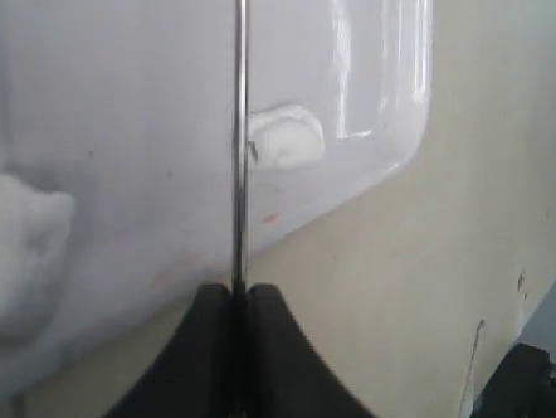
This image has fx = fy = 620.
distance from the surface at (374, 241) to the surface at (208, 28) is roughly 14.2cm
The direct distance between the surface at (437, 372) and the surface at (253, 291) works out to 28.6cm.
Along the camera's viewing axis, the surface at (437, 372) is 37.0cm out.
